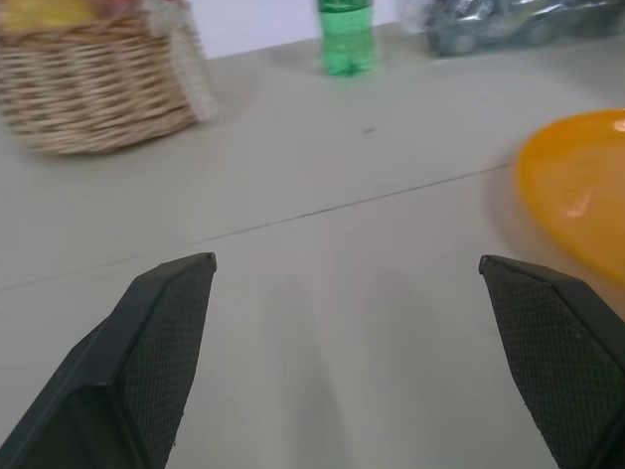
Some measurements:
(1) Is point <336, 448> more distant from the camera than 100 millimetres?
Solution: Yes.
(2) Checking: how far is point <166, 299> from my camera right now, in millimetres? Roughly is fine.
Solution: Looking through the camera, point <166, 299> is about 72 millimetres away.
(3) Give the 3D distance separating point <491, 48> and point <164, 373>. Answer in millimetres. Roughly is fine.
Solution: Straight-line distance, point <491, 48> to point <164, 373>: 526 millimetres.
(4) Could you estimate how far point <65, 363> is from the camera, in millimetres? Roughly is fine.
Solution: The depth at point <65, 363> is 61 millimetres.
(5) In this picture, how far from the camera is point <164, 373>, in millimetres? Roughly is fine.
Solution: Judging by eye, point <164, 373> is 69 millimetres from the camera.
